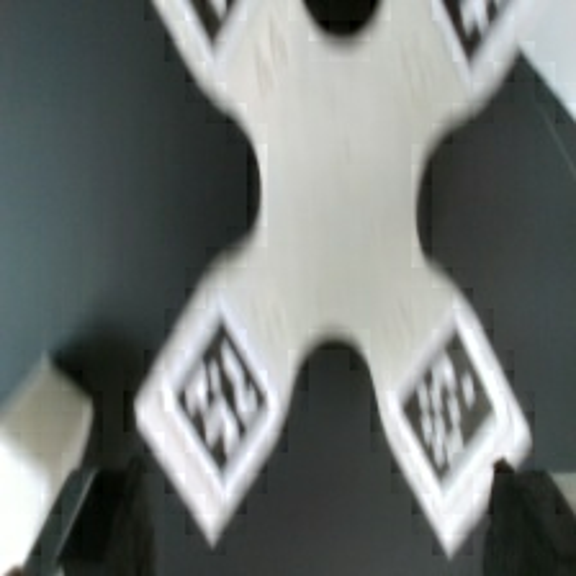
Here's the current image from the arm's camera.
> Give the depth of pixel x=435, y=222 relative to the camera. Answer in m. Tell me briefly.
Pixel x=435, y=222 sits 0.145 m from the camera.
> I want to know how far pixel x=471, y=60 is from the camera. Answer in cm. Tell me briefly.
The estimated depth of pixel x=471, y=60 from the camera is 9.8 cm.
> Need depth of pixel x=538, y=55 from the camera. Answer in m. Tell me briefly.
From where the picture was taken, pixel x=538, y=55 is about 0.136 m away.
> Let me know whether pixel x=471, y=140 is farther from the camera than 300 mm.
no
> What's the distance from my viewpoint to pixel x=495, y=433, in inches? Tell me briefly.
Pixel x=495, y=433 is at a depth of 4.4 in.
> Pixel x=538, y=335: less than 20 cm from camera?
yes
